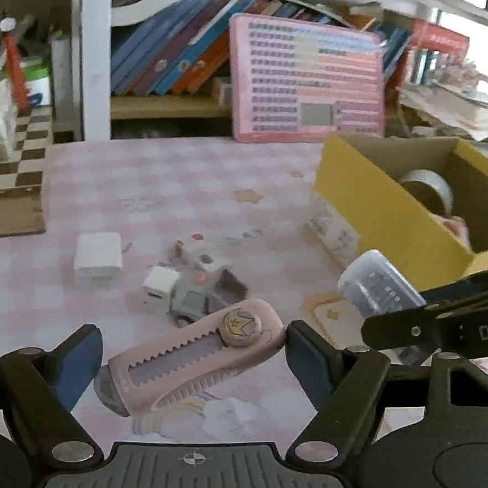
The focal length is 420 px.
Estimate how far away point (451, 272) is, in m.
0.277
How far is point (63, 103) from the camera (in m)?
0.644
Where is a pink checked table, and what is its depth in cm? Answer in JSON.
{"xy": [95, 180], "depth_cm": 52.4}
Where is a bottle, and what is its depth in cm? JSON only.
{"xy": [378, 286], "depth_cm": 21.4}
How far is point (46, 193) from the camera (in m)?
0.459
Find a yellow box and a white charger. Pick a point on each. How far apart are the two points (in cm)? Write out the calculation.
Yellow box: pixel (406, 208), depth: about 32.1 cm
White charger: pixel (99, 259), depth: about 36.1 cm
Difference across the image: about 26.8 cm
Depth difference = 36.1 - 32.1 = 4.0 cm
Distance = sqrt(difference across the image^2 + depth difference^2) = sqrt(26.8^2 + 4.0^2) = 27.1 cm
